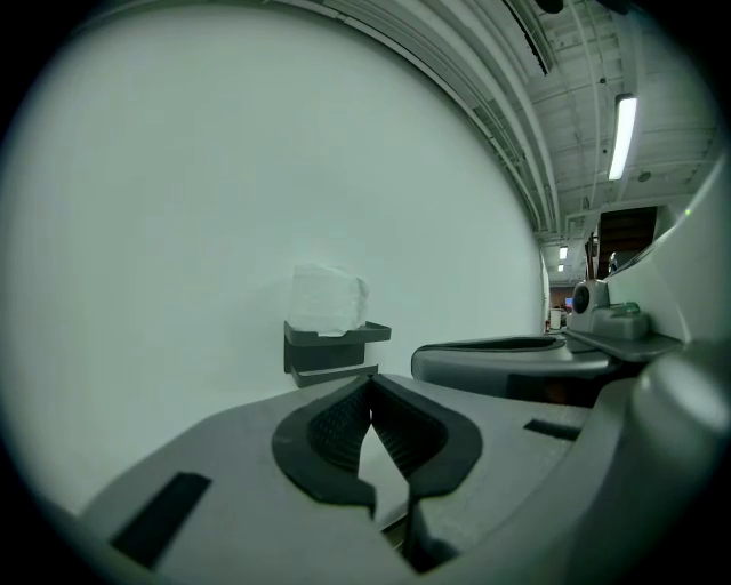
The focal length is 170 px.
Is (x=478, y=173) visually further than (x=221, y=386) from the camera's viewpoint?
Yes

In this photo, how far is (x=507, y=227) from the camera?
110.8 cm

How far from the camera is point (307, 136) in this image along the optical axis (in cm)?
30.5

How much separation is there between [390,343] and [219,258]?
0.393m

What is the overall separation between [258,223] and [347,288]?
0.199m

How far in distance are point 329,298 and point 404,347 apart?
0.964 feet

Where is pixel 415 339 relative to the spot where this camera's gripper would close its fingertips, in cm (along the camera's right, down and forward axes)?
(12.6, 8.1, 35.2)

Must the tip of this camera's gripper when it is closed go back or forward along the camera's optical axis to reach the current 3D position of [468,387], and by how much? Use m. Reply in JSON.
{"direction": "back", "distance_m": 0.040}

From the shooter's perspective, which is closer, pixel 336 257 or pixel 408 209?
pixel 336 257

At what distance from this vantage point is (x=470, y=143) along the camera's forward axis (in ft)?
2.841

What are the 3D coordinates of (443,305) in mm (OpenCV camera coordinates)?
(253, 46, 541)

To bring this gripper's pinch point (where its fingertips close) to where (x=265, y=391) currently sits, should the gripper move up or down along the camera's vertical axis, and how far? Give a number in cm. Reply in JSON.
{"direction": "down", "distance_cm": 12.5}

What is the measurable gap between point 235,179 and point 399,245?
0.389 meters

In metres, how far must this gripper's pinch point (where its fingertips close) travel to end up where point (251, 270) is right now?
0.265

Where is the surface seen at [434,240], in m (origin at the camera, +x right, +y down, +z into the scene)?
(0.218, -0.167, 0.526)

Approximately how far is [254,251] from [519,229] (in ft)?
7.209

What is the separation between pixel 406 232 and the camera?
45.5cm

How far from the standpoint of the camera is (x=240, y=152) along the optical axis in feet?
0.762

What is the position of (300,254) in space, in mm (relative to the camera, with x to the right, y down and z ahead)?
(-123, -69, 303)

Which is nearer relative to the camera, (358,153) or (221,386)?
(221,386)

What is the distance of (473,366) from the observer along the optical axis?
0.070 metres

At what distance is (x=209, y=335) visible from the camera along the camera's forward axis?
0.215 m

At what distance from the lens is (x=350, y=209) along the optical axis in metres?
0.362

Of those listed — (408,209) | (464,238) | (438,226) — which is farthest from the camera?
(464,238)

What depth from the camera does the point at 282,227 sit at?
28.5cm

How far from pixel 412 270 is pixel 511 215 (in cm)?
156.5

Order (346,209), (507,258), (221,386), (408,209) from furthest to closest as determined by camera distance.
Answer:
1. (507,258)
2. (408,209)
3. (346,209)
4. (221,386)
